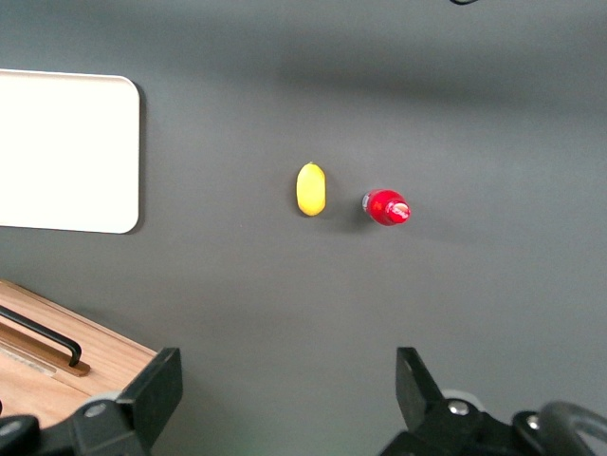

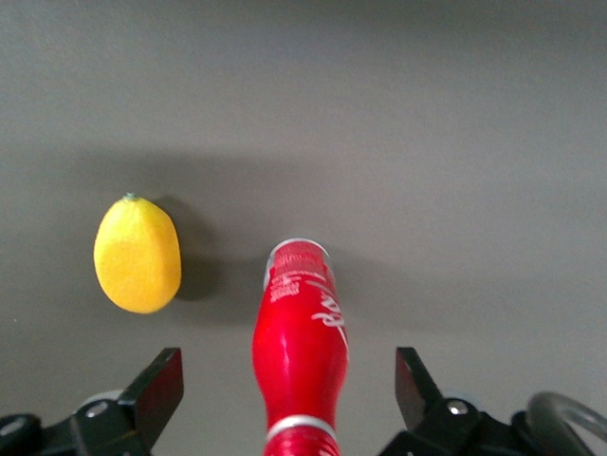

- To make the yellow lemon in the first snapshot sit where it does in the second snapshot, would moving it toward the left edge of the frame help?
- Yes.
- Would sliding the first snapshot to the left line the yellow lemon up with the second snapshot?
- Yes.
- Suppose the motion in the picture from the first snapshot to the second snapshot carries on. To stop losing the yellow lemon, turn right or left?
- Left.
